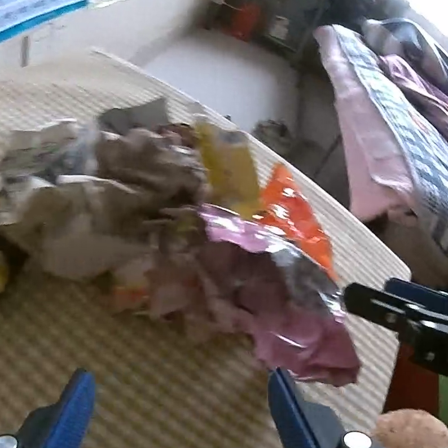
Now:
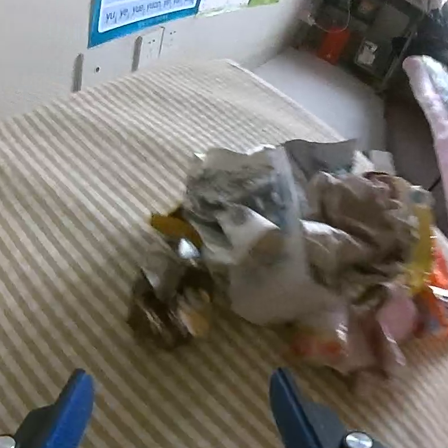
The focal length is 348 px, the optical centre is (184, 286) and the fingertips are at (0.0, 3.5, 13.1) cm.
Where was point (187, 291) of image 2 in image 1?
out of view
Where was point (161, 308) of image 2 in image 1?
out of view
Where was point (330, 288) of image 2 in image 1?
[128, 238]
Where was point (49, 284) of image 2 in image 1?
out of view
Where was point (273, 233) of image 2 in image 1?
[47, 192]
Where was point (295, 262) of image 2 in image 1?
[81, 217]
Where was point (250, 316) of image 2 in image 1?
[65, 274]
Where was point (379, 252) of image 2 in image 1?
[160, 196]
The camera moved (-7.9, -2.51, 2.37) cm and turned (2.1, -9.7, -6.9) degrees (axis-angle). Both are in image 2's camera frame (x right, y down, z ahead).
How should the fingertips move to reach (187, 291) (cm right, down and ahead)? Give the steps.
In image 1: out of view, so can't triangulate
Estimated depth: about 16.0 cm
Right of the camera = (x - centre x) * depth / focal length = (187 - 184) * 16.0 / 348 = 0.1 cm
Down from the camera = (y - centre y) * depth / focal length = (291 - 286) * 16.0 / 348 = 0.2 cm
Offset = (right, down, depth) - fingertips = (0.1, 0.2, 16.0) - (0.0, 3.5, 13.1) = (0.1, -3.3, 2.9) cm
Between the fingers? no
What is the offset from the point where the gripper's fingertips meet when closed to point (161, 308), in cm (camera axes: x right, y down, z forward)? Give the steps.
In image 1: out of view, so can't triangulate
Estimated depth: about 15.9 cm
Right of the camera = (x - centre x) * depth / focal length = (161 - 184) * 15.9 / 348 = -1.1 cm
Down from the camera = (y - centre y) * depth / focal length = (308 - 286) * 15.9 / 348 = 1.0 cm
Offset = (right, down, depth) - fingertips = (-1.1, 1.0, 15.9) - (0.0, 3.5, 13.1) = (-1.1, -2.5, 2.8) cm
Between the fingers? no
